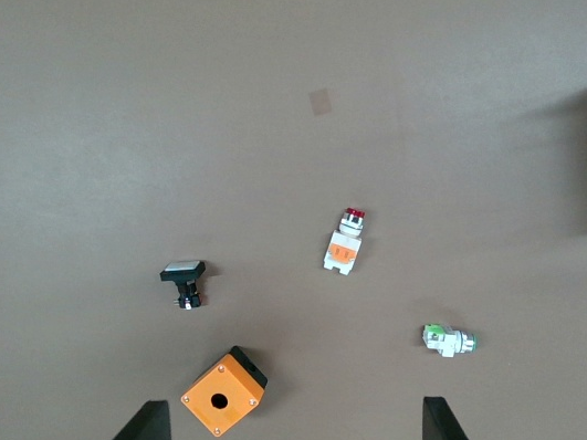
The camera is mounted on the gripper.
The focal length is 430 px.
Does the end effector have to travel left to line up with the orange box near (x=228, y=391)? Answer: yes
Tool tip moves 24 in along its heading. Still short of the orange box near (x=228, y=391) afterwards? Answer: no
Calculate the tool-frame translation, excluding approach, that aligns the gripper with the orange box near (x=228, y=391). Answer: 4.5 in left, then 6.0 in down
